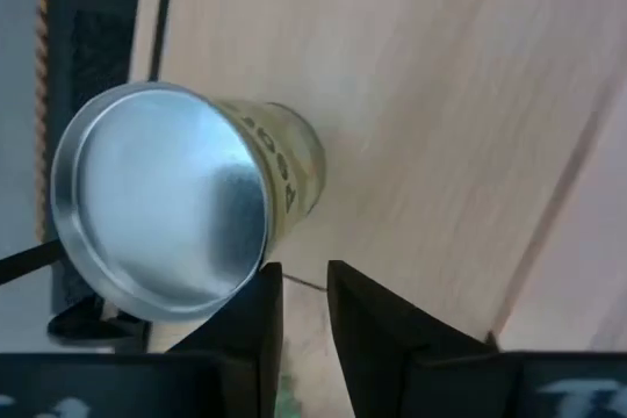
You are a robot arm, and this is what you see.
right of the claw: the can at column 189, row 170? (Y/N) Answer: N.
